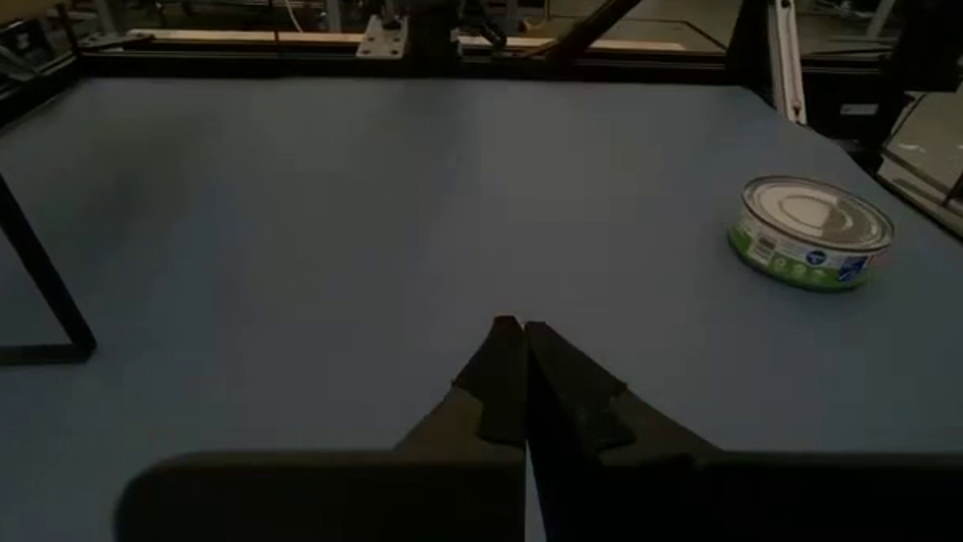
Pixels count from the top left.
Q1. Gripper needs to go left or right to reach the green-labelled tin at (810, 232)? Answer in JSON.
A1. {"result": "right"}

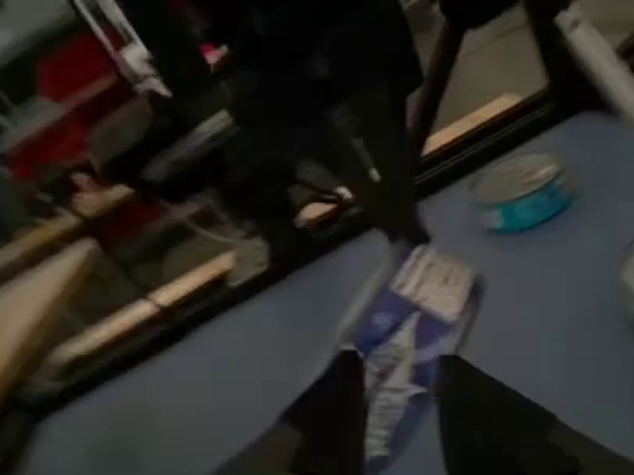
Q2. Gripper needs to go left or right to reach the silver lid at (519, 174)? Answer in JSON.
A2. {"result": "right"}

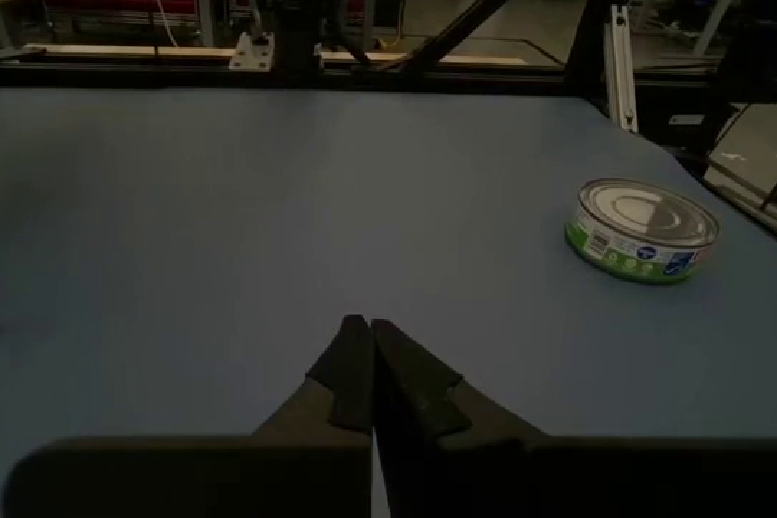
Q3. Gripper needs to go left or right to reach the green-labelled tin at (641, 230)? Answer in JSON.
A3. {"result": "right"}

